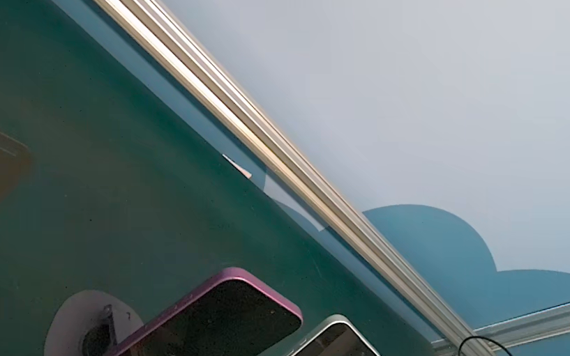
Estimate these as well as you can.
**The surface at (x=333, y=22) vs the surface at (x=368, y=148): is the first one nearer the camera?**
yes

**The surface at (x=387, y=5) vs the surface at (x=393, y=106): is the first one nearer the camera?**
yes

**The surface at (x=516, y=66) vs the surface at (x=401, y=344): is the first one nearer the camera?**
yes

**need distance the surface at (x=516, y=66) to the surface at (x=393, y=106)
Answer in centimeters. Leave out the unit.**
12.8

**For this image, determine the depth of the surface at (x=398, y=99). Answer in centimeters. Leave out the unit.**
51.7

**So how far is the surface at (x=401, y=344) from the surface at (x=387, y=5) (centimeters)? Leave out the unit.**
53.2

